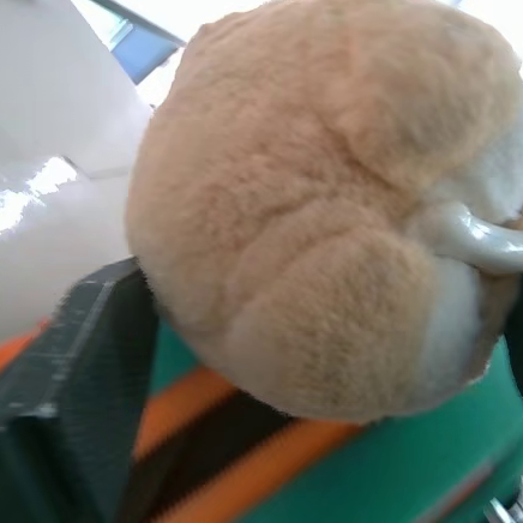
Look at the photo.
the tan plush toy grasp width (cm)	7.4
the tan plush toy depth value (cm)	7.2
